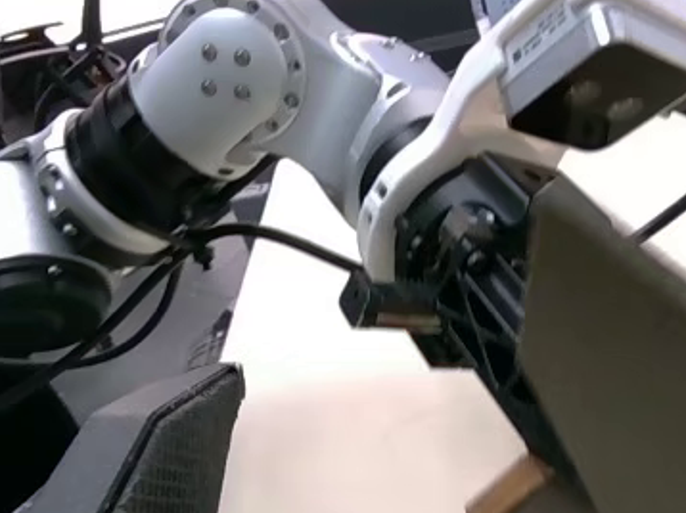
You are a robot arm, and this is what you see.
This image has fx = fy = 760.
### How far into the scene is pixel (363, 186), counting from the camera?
about 28 cm

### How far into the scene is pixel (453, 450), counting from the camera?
about 35 cm

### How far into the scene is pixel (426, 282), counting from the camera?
about 24 cm

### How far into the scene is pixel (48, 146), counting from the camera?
about 33 cm

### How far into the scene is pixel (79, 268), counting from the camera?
about 33 cm

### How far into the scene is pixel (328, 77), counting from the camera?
about 29 cm

